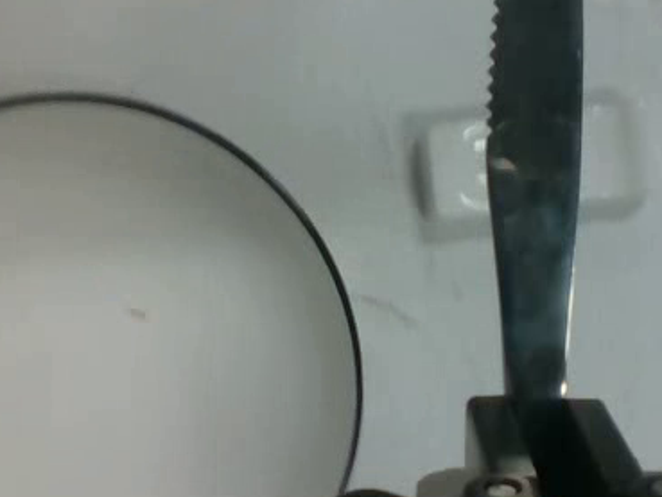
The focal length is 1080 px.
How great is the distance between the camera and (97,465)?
0.352 m

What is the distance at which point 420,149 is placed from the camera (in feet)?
1.173

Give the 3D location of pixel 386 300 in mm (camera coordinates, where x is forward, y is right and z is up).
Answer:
(356, 18, -17)

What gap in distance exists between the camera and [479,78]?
0.360 meters

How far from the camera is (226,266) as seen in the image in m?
0.355

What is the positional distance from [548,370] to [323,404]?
0.177 meters

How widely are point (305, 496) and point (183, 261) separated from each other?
0.086m

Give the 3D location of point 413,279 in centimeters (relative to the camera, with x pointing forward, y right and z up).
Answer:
(35.6, 2.7, -1.0)

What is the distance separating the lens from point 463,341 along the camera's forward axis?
35.5 cm

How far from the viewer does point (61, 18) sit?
366 millimetres

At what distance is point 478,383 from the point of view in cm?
35.4

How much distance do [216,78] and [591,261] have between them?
13.8cm

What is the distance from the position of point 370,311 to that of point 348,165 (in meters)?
0.049

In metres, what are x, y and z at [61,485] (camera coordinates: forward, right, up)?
(0.352, -0.086, -0.076)

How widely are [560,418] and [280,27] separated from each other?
22.1 cm

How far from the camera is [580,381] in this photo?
1.156 ft

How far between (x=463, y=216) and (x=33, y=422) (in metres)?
0.154

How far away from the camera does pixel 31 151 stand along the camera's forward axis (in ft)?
1.145
